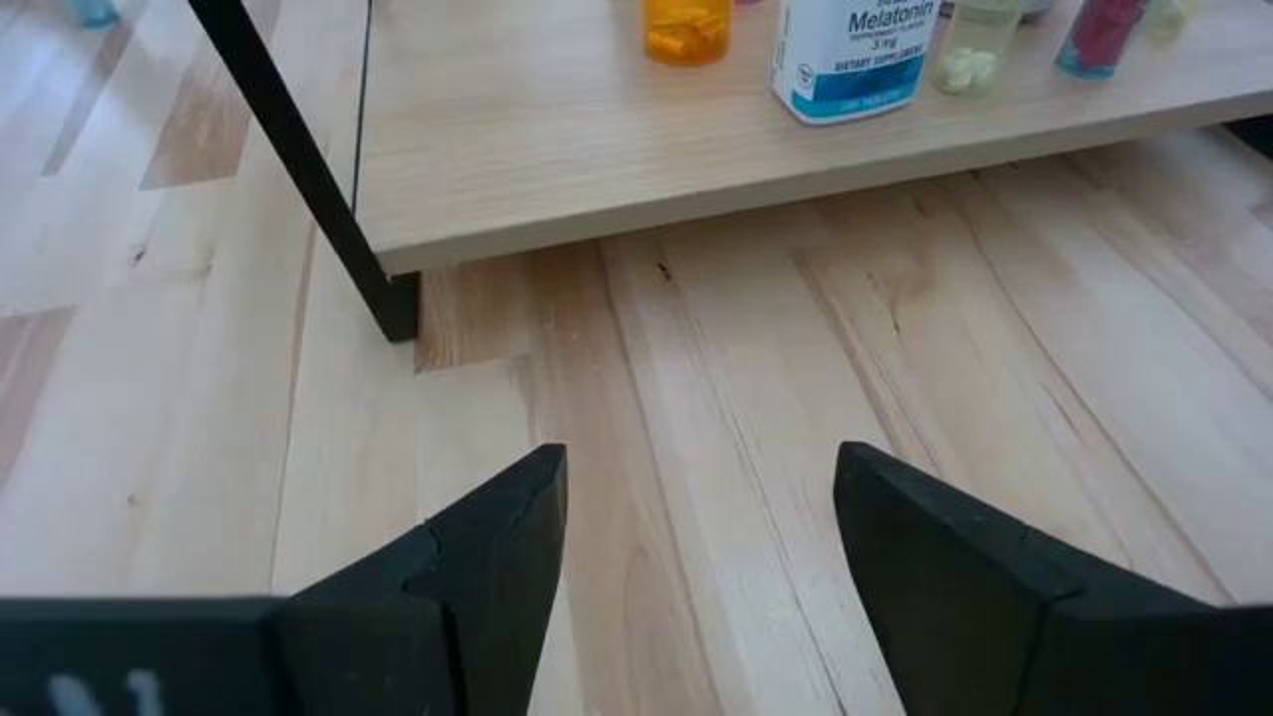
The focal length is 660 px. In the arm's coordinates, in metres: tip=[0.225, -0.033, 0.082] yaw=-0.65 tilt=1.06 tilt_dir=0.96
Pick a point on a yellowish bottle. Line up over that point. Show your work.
Yellowish bottle: pixel (687, 38)
Where the gripper would land: (709, 644)
Gap right in the picture ≈ 0.002 m
Gap up in the picture ≈ 0.221 m
Picture right, in the arm's axes = (cos(yaw), sin(yaw)) = (cos(-0.65), sin(-0.65)) = (0.796, -0.605)
Picture up, in the arm's axes = (-sin(yaw), cos(yaw)) = (0.605, 0.796)
Move = gap right × picture right + gap up × picture up = 0.002 × (0.796, -0.605) + 0.221 × (0.605, 0.796) = (0.135, 0.175) m
Goal = tip + move = (0.225, -0.033) + (0.135, 0.175) = (0.360, 0.142) m
Length of the move = √(0.135² + 0.175²) = 0.221 m
Lined up before moving (within 0.02 m)? 0.221 ≥ 0.02, so no
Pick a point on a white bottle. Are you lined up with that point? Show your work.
White bottle: pixel (850, 50)
Where the gripper would land: (709, 644)
Gap right in the picture ≈ 0.055 m
Gap up in the picture ≈ 0.165 m
Picture right, in the arm's axes = (cos(yaw), sin(yaw)) = (cos(-0.65), sin(-0.65)) = (0.796, -0.605)
Picture up, in the arm's axes = (-sin(yaw), cos(yaw)) = (0.605, 0.796)
Move = gap right × picture right + gap up × picture up = 0.055 × (0.796, -0.605) + 0.165 × (0.605, 0.796) = (0.144, 0.098) m
Goal = tip + move = (0.225, -0.033) + (0.144, 0.098) = (0.369, 0.065) m
Length of the move = √(0.144² + 0.098²) = 0.174 m
Lined up (within 0.02 m)? 0.174 ≥ 0.02, so no
